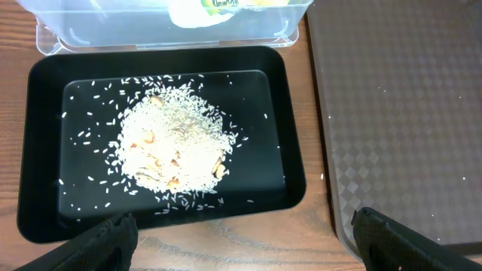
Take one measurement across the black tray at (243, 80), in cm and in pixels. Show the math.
Real span ≈ 27.5 cm
Edge pixels: (23, 152), (293, 115)
Span in the image = sqrt((293 - 23)^2 + (152 - 115)^2) = 273 px
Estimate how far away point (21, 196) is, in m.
0.22
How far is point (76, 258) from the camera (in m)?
0.07
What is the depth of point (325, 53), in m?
0.34
